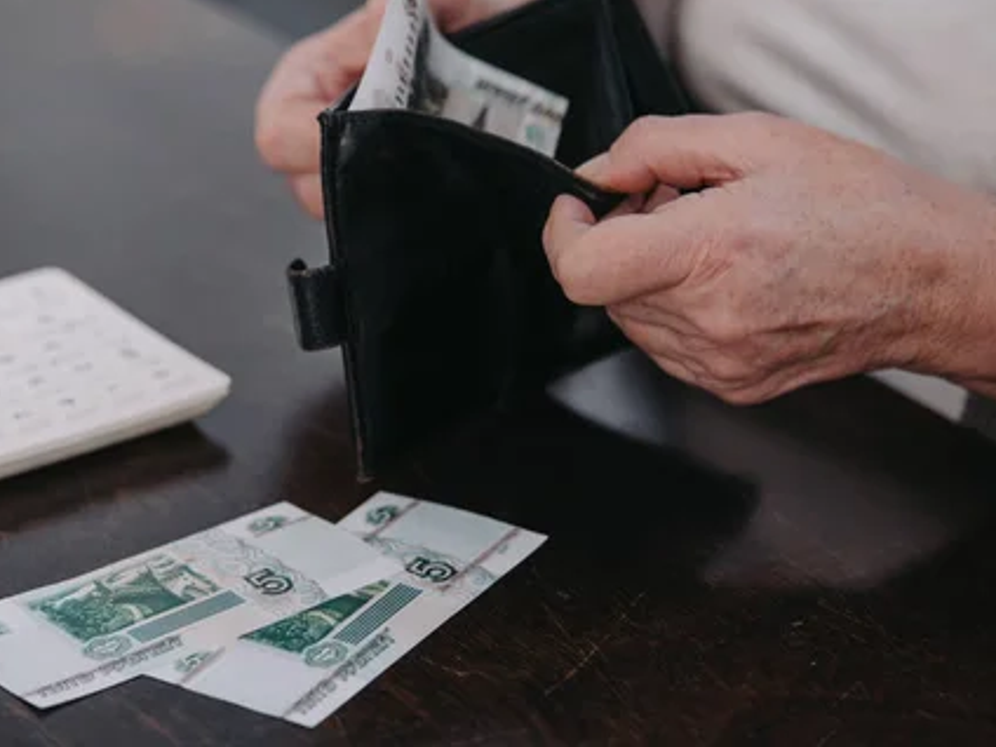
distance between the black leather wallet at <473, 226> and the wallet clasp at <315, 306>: 5.0 cm
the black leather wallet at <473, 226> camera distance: 74.4 cm
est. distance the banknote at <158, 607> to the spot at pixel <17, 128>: 31.2 cm
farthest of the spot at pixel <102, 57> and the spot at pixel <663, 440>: The spot at pixel <102, 57>
